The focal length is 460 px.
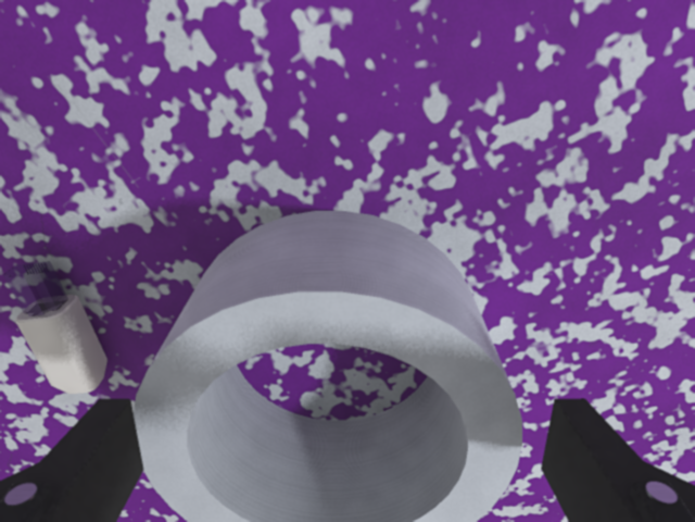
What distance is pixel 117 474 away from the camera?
10.3cm

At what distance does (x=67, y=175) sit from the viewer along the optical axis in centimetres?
14.0

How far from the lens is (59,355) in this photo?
0.15m

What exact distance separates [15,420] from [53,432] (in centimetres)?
1.5

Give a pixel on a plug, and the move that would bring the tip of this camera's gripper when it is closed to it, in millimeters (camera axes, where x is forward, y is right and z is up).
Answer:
[57,328], offset (36, -93, 21)

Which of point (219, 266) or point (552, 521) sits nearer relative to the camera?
point (219, 266)

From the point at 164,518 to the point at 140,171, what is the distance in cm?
16.8

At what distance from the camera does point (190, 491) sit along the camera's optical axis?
134mm

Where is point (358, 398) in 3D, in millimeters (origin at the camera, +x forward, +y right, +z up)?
(181, 4, -54)

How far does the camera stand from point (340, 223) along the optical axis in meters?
0.14

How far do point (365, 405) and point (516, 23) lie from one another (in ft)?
0.45

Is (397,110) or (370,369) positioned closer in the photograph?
(397,110)

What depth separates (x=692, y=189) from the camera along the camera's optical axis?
0.14 metres

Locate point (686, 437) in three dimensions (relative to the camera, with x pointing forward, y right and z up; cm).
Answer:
(18.8, 13.8, -7.2)

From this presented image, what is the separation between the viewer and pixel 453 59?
12.4 cm

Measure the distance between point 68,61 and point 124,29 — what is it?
0.061 ft

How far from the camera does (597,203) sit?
0.466 feet
